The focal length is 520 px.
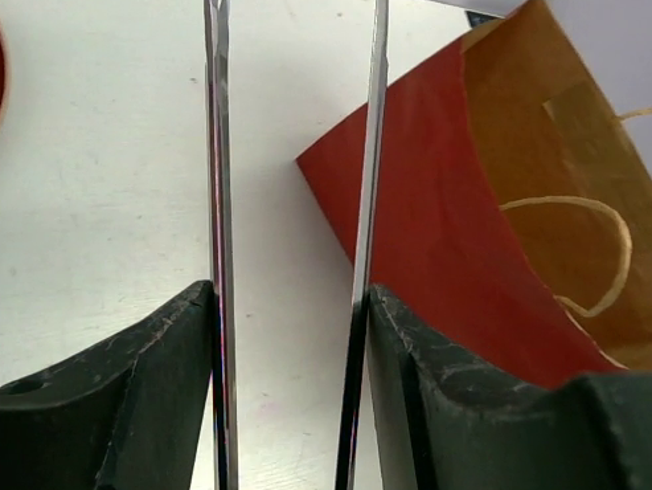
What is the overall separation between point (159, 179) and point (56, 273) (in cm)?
12.7

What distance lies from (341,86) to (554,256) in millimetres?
318

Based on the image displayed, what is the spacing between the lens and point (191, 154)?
20.27 inches

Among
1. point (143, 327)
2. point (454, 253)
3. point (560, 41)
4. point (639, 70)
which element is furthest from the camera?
point (639, 70)

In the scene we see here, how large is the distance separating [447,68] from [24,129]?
1.173 feet

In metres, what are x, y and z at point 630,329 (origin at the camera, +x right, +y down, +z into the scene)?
(0.279, 0.077, 0.483)

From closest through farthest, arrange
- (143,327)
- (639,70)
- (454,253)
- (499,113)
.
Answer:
(143,327), (454,253), (499,113), (639,70)

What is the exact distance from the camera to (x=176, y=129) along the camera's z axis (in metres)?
0.514

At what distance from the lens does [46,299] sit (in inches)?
16.40

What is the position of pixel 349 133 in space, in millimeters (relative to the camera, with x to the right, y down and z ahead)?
(21, -102, 472)

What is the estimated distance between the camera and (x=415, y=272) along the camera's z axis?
17.62 inches

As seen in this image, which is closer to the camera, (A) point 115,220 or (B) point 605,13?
(A) point 115,220

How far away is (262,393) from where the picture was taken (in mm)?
490

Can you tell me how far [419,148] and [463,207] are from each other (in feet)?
0.189

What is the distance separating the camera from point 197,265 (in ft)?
1.607

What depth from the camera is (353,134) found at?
1.538 ft

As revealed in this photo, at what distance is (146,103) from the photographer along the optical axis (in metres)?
0.504

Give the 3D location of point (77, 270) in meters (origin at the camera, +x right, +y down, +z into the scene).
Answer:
(-0.212, 0.022, 0.434)

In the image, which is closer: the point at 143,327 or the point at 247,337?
the point at 143,327

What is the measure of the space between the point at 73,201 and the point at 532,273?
375 mm

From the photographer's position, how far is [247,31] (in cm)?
59.2

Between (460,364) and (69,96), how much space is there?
1.594 feet

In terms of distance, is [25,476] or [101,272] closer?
[25,476]
